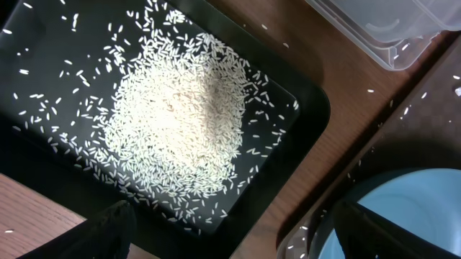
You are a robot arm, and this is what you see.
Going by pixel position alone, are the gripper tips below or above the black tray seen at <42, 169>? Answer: Below
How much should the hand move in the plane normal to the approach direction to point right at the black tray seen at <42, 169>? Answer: Left by 0.159 meters and down by 0.042 meters
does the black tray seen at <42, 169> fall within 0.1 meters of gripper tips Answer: No
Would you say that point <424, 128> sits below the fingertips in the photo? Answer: No
